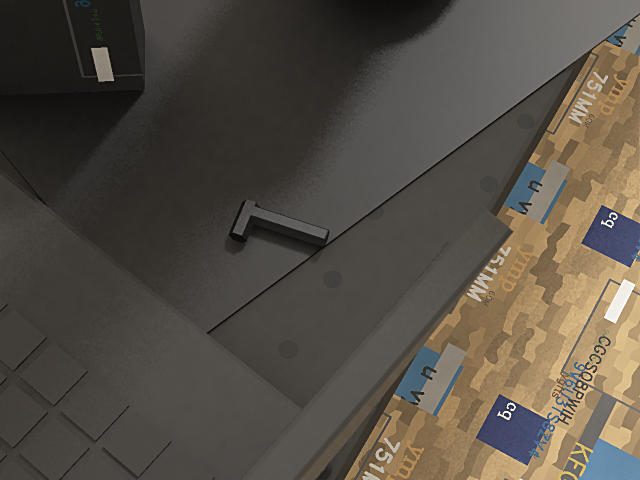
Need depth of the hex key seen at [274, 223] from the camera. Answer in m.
0.504
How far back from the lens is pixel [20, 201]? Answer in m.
0.501
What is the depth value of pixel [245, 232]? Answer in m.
0.503
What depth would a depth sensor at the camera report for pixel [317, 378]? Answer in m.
0.486
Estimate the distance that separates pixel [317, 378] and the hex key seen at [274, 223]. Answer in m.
0.059
